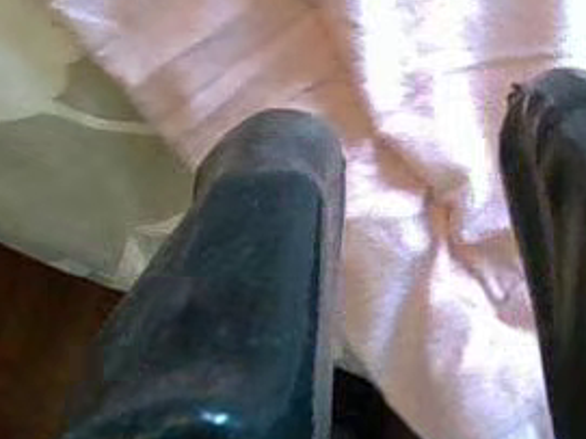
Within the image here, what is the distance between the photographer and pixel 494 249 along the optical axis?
0.224 m

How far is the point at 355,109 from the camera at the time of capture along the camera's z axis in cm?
22.7

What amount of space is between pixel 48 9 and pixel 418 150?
0.109 meters

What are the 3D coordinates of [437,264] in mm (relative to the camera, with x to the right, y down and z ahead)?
(38, 12, 228)

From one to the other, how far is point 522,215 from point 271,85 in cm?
13.6

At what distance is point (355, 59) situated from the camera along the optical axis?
8.71 inches

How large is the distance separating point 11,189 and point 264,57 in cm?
10.3

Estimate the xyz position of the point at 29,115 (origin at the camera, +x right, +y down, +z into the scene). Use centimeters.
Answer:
(-7.7, -3.0, 26.7)

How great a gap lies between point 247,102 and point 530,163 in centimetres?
14.5

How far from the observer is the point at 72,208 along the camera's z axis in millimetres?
283

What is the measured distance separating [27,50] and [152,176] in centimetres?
4.9

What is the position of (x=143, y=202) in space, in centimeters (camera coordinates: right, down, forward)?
(-4.5, -0.5, 27.2)

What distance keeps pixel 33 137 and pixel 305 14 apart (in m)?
0.097

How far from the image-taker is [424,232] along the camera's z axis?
22.8cm

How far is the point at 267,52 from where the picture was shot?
231 mm

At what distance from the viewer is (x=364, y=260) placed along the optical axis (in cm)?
23.4

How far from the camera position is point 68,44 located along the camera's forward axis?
254 millimetres

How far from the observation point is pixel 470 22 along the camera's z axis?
0.219m
